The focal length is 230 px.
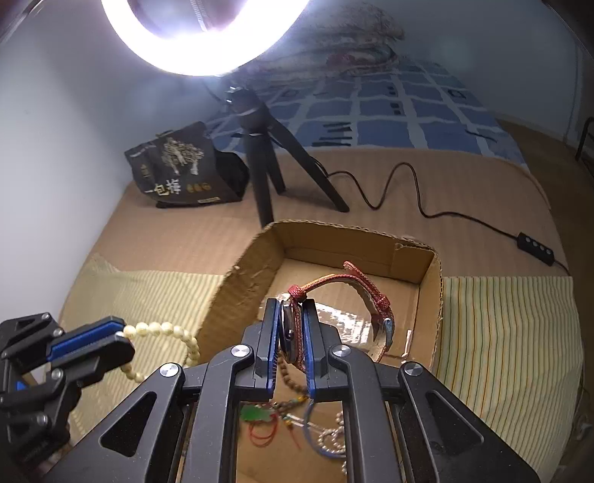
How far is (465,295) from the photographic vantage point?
0.609ft

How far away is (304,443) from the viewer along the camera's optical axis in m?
0.141

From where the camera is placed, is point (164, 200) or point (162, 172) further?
point (164, 200)

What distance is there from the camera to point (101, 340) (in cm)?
7.8

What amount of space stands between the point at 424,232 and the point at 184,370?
267 mm

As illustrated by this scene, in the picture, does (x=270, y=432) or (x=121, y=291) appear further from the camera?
(x=121, y=291)

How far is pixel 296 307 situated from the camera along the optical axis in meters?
0.104

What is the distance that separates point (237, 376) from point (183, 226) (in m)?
0.359

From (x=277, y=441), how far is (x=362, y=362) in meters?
0.156

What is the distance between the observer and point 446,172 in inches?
11.53

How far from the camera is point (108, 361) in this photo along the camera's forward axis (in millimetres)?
71

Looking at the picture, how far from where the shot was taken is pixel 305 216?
0.312 meters

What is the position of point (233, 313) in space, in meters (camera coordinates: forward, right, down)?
(0.205, -0.059, 0.067)

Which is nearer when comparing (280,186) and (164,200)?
(280,186)

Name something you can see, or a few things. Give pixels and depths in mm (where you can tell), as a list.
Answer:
- box (356,251): 211 mm
- red strap (352,282)
- green pendant (253,414): 162 mm

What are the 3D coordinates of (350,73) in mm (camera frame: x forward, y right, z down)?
(711, 211, -645)

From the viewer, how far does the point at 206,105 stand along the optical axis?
0.775 meters

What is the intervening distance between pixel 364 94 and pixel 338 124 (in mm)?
223
